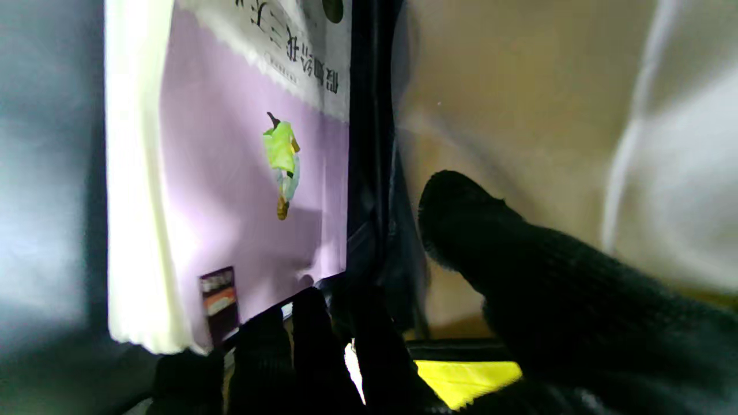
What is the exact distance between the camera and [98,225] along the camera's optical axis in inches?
4.63

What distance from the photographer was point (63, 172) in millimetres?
107

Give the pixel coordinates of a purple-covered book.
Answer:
(248,190)

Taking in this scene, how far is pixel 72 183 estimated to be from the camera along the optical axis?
4.29 inches

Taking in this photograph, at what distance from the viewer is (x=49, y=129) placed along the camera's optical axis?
102 millimetres

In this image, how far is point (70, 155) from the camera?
0.353ft

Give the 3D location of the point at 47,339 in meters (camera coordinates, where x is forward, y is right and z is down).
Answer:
(0.109, -0.109, 0.047)

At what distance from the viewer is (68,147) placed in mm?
107

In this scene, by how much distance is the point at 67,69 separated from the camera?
0.343 feet

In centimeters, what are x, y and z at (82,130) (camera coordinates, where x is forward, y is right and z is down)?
(11.0, -9.6, -2.7)

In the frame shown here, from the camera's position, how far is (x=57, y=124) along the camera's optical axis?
0.104 metres
